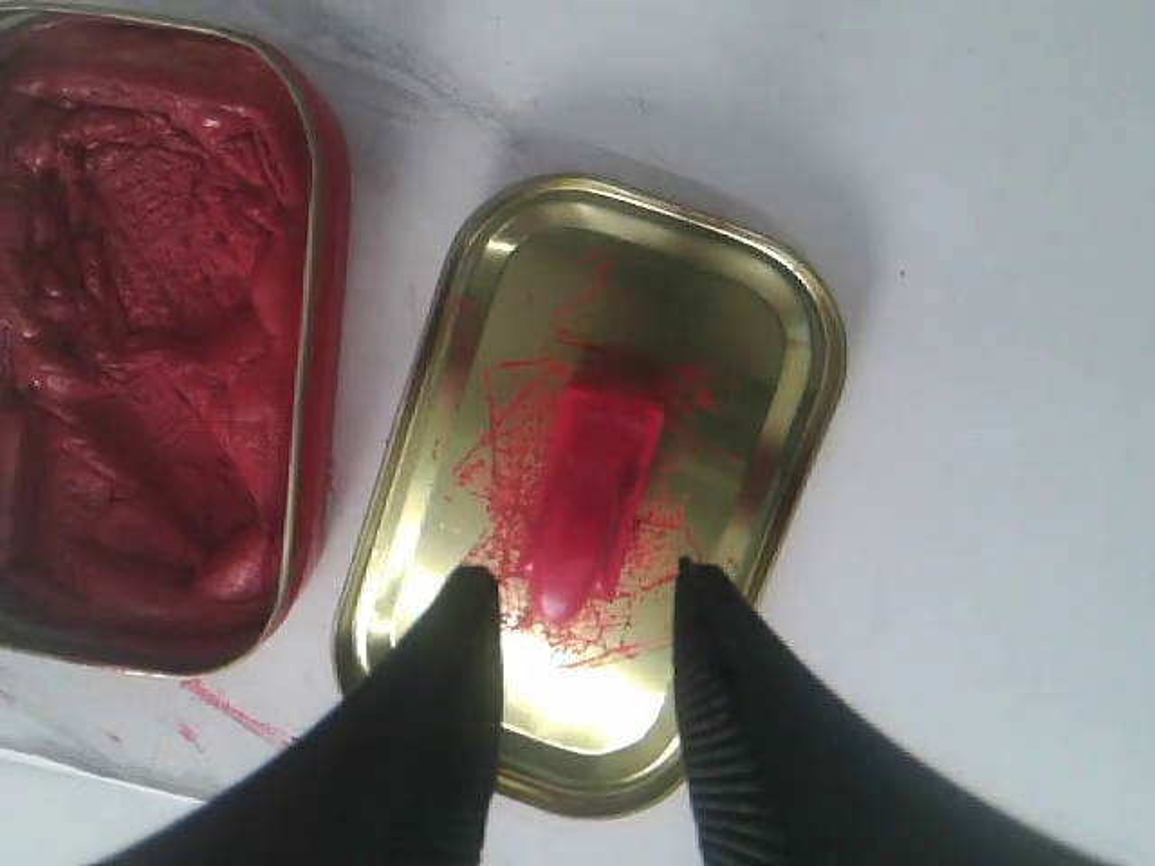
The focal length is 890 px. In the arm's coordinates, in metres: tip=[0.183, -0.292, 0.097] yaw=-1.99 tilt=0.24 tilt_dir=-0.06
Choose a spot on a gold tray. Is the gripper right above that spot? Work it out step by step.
Gold tray: at (571, 275)
Going straight down, the gripper lands at: (604, 542)
Gap right in the image ≈ -0.009 m
Gap up in the image ≈ 0.047 m
Image right, in the arm's axes = (cos(yaw), sin(yaw)) = (cos(-1.99), sin(-1.99)) = (-0.407, -0.913)
Image up, in the arm's axes = (-sin(yaw), cos(yaw)) = (0.913, -0.407)
Move = gap right · image right + gap up · image up = -0.009 · (-0.407, -0.913) + 0.047 · (0.913, -0.407) = (0.047, -0.011) m
Goal = tip + move = (0.183, -0.292) + (0.047, -0.011) = (0.230, -0.303) m
Length of the move = √(0.047² + (-0.011)²) = 0.048 m
Lined up (within 0.02 m)? 0.048 ≥ 0.02, so no
